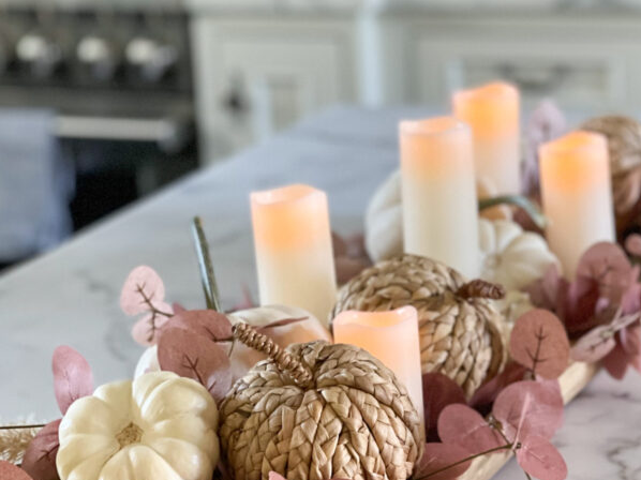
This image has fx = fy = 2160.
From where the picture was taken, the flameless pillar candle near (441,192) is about 6 ft away.
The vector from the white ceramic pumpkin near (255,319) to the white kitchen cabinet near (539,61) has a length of 6 ft.
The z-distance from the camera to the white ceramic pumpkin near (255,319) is 5 ft.
